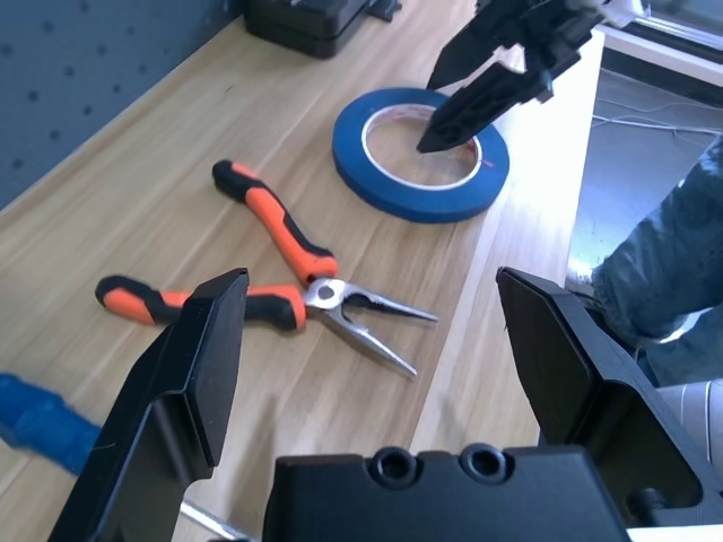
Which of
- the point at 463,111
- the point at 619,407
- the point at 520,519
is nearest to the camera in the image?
the point at 520,519

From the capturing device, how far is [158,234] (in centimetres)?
26.3

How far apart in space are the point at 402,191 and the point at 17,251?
0.228 m

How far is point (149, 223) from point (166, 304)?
6.8 cm

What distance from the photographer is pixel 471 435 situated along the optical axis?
0.227 m

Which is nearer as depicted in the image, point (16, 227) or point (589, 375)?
point (589, 375)

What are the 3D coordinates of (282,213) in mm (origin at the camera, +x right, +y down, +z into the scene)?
(-46, -35, 267)

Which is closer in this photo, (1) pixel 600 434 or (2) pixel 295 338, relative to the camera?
(1) pixel 600 434

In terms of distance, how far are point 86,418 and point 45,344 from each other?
4.6cm

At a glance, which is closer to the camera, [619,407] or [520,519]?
[520,519]

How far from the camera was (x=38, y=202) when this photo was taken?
25.8 centimetres

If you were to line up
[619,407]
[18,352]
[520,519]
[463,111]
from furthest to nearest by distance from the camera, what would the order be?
[463,111], [18,352], [619,407], [520,519]

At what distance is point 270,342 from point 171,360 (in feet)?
0.515

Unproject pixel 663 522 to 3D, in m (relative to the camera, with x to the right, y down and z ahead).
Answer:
(0.043, 0.035, 0.062)

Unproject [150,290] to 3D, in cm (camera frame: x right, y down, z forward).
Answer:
(-10.7, 0.9, 22.7)

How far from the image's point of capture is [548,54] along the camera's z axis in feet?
0.877

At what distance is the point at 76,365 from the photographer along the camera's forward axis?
21.4cm

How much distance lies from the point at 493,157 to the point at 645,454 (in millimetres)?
289

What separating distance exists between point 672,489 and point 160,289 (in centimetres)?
23.6

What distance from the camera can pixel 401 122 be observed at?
0.367 m

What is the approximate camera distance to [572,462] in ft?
0.201

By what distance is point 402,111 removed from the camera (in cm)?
36.4

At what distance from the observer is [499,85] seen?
0.903ft
